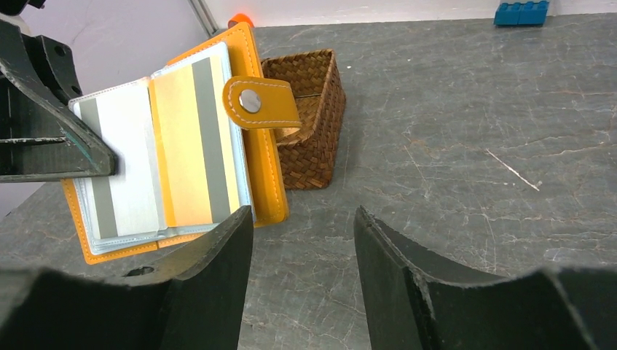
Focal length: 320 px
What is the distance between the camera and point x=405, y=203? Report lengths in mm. Around 336 mm.
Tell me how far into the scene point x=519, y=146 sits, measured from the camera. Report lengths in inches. Around 13.3 in.
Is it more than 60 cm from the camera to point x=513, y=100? No.
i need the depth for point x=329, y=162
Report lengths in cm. Around 38.0 cm.
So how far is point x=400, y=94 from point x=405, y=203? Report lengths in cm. Around 18.8 cm.
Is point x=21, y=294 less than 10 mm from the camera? No.
